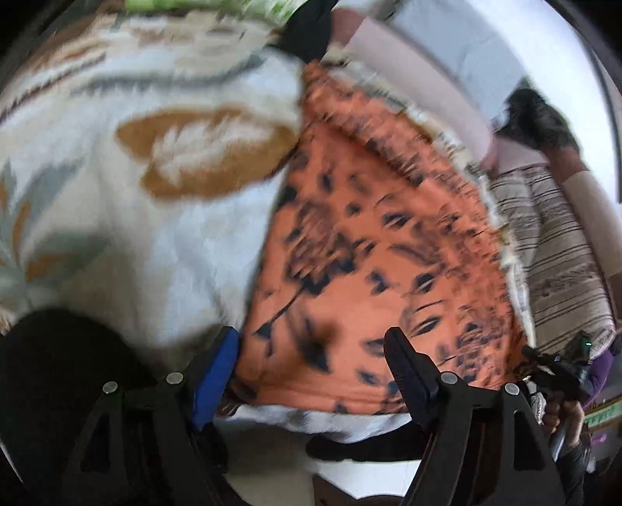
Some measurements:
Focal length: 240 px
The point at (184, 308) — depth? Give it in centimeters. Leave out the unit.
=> 10.9
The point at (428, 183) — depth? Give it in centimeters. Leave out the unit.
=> 26.5
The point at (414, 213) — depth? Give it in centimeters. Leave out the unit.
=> 24.4
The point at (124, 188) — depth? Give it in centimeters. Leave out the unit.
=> 10.6
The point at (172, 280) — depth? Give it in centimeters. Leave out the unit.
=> 11.0
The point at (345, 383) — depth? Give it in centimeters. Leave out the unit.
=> 13.8
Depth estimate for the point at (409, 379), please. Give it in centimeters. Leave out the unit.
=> 8.0
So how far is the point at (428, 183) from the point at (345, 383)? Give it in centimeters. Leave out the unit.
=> 25.5
